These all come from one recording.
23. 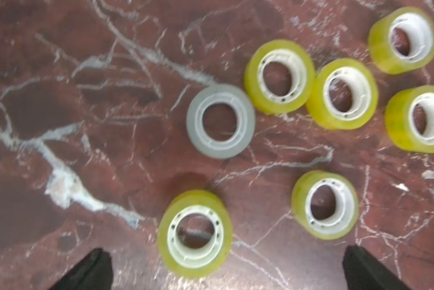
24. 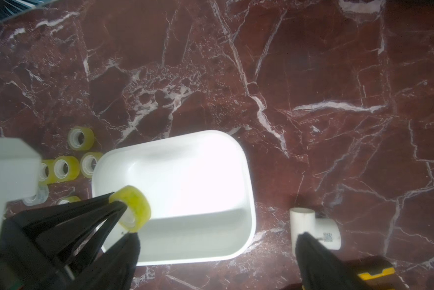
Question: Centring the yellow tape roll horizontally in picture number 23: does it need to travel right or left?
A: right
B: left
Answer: B: left

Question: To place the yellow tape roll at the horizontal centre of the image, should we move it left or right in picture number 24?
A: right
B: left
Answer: A: right

